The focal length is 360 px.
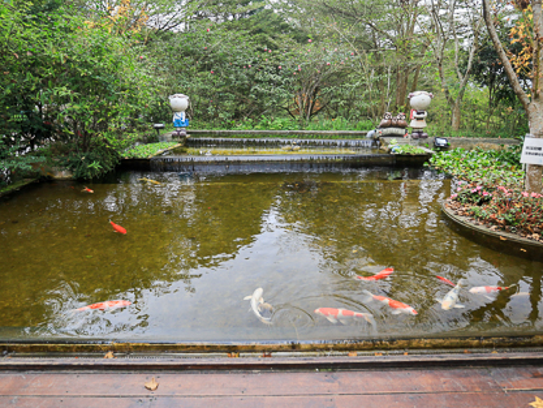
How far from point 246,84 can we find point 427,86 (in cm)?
835

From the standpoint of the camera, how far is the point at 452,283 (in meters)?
3.10

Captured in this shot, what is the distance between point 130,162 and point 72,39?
97.8 inches

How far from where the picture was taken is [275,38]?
1558cm

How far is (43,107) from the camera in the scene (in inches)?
263

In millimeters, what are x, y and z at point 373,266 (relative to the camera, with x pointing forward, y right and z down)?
(3406, 943, 570)

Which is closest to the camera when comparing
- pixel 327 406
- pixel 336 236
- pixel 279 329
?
pixel 327 406

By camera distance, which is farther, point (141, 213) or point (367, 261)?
point (141, 213)

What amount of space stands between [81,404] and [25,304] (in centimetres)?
140

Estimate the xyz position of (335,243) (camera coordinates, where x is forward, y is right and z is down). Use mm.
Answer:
(3983, 696, 415)

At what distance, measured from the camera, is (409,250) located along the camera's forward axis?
148 inches

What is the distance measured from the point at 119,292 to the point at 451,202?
4181 mm

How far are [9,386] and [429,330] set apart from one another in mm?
2403

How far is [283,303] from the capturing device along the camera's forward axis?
9.17ft

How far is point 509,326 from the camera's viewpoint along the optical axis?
2431 mm

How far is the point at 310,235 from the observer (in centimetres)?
422

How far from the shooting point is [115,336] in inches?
89.9

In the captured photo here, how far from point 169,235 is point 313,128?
9484mm

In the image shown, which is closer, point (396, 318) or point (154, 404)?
point (154, 404)

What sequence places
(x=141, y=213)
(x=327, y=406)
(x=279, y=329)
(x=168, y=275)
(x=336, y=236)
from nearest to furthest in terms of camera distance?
(x=327, y=406) < (x=279, y=329) < (x=168, y=275) < (x=336, y=236) < (x=141, y=213)

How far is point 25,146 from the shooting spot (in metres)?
6.24

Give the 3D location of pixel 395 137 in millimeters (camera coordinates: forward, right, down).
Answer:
(9507, 3275, -1777)

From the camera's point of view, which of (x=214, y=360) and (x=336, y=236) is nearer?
(x=214, y=360)
